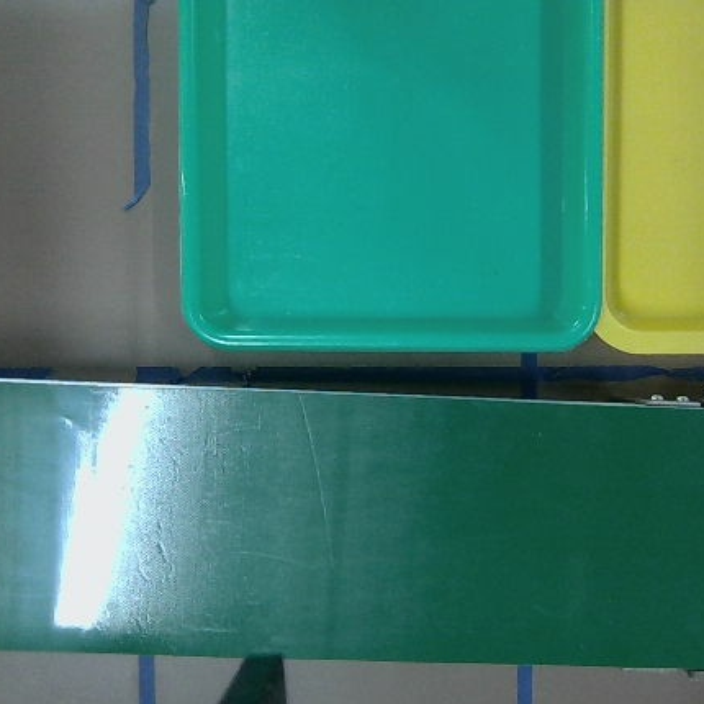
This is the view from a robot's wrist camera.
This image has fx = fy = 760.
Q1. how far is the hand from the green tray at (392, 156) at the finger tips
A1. ~37.9 centimetres

